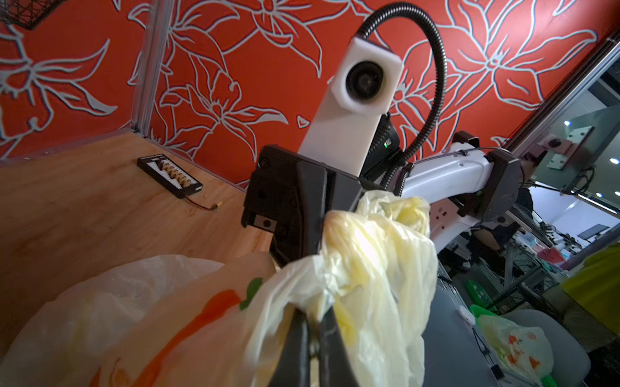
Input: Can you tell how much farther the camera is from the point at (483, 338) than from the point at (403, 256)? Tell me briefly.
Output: Looks like 60.6cm.
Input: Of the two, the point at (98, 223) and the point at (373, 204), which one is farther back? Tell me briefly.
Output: The point at (98, 223) is the farther one.
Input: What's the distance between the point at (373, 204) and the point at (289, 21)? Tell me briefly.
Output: Roughly 59.5cm.
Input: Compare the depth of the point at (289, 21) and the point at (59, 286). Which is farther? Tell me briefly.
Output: The point at (289, 21) is the farther one.
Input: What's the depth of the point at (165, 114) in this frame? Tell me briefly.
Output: Close to 67.8cm.
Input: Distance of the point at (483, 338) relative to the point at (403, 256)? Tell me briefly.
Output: I get 90.9cm.
